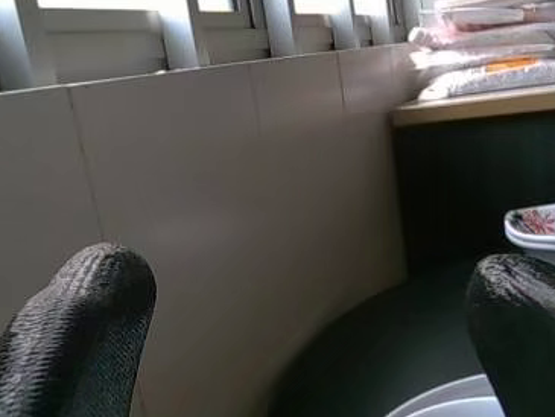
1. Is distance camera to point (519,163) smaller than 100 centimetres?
Yes
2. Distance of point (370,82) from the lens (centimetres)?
78.9 centimetres
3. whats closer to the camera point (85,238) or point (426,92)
Point (85,238)
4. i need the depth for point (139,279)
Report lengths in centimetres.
9.6 centimetres
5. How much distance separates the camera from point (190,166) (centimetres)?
42.7 centimetres
